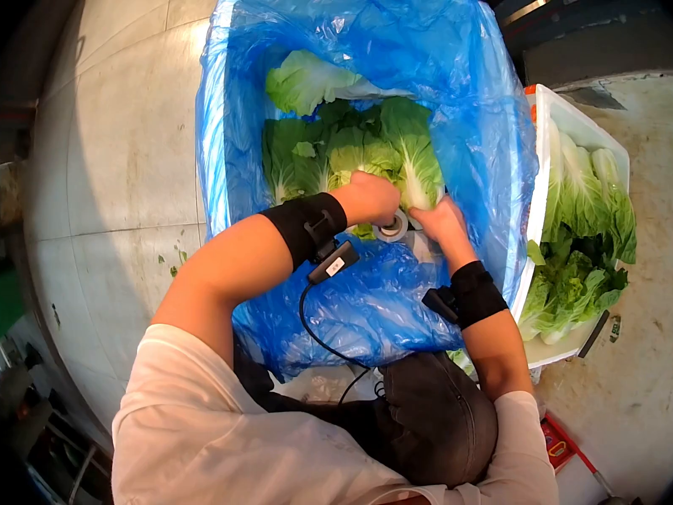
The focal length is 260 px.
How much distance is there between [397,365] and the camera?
0.388 meters

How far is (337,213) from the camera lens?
0.981 feet

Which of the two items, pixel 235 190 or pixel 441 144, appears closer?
pixel 235 190

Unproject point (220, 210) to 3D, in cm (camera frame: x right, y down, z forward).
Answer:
(-13.9, -5.0, 28.5)

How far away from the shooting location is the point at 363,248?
46.1 centimetres

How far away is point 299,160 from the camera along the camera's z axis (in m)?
0.492

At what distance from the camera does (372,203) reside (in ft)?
1.078

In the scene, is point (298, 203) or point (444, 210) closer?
point (298, 203)

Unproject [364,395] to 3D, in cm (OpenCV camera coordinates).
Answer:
(7.0, 38.6, 62.1)

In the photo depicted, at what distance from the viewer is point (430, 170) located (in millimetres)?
463

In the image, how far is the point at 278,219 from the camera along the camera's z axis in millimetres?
277

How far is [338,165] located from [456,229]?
261mm

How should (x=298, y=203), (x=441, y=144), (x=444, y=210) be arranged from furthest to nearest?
(x=444, y=210)
(x=441, y=144)
(x=298, y=203)

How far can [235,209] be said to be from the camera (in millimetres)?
305

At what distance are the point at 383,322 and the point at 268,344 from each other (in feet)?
0.562

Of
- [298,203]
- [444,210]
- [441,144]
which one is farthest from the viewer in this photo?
[444,210]

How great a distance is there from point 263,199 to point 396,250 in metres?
0.264

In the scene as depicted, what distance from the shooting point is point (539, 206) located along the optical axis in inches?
12.94

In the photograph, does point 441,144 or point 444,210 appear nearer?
point 441,144

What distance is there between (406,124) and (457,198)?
215 millimetres

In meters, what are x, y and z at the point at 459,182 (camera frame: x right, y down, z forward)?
(0.203, -0.117, 0.384)

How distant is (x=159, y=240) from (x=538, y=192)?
83.9 cm

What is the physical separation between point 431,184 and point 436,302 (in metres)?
0.230
